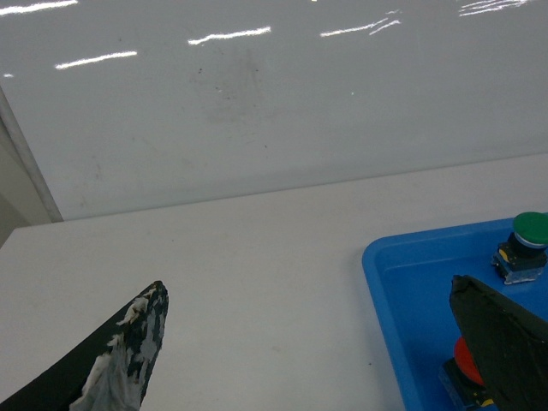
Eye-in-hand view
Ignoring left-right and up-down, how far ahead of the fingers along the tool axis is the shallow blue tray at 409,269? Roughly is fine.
Projected onto the approach axis, the distance from the fingertips to the shallow blue tray at 409,269 comes to 22 cm.
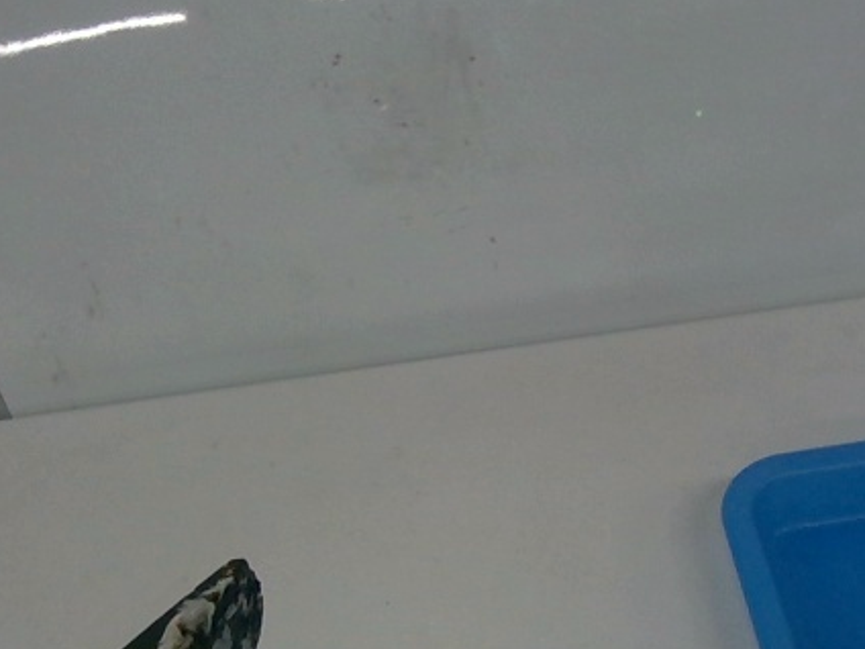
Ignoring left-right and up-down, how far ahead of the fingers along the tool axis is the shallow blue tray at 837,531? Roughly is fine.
Projected onto the approach axis, the distance from the fingertips to the shallow blue tray at 837,531 comes to 22 cm.
